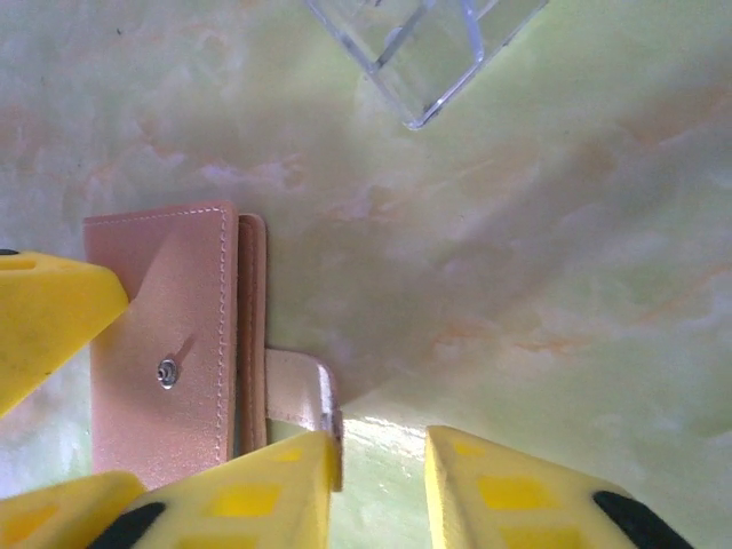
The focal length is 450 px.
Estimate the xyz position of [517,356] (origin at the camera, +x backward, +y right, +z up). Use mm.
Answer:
(-103, 34, -19)

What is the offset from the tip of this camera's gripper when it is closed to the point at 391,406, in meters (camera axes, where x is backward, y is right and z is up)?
(-0.026, 0.004, 0.001)

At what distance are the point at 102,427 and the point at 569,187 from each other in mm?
177

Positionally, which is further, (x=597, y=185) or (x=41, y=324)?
(x=41, y=324)

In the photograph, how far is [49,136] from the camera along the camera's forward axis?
0.187 metres

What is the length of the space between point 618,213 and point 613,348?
28 mm

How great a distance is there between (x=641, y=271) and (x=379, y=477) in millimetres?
84

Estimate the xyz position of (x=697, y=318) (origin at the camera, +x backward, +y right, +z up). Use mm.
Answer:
(-86, 64, -8)

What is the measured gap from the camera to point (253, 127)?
135 mm

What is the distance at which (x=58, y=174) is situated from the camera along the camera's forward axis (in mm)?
185

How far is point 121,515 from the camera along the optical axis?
0.061m

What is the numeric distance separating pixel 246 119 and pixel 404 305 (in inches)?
2.96

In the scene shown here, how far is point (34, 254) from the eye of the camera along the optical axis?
148 millimetres

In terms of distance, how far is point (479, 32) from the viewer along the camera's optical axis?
3.99 inches

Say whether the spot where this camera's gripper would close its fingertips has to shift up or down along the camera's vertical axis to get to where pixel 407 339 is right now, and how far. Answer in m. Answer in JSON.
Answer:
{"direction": "up", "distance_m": 0.020}

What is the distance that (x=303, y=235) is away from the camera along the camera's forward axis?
0.422 ft

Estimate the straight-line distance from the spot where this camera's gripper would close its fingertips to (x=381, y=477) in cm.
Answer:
3.5

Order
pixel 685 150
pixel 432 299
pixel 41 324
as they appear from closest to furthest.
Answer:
pixel 685 150, pixel 432 299, pixel 41 324

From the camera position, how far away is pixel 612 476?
0.311ft

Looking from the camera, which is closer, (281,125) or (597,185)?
(597,185)

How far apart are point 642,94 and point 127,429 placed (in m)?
0.182

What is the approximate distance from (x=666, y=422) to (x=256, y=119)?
129 mm

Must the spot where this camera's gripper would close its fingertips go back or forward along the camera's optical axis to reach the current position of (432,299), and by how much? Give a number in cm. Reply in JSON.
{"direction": "forward", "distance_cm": 1.8}

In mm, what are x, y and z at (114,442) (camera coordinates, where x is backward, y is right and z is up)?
(-163, -94, -62)

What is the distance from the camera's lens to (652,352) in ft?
0.295

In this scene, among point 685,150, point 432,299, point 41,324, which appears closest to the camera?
point 685,150
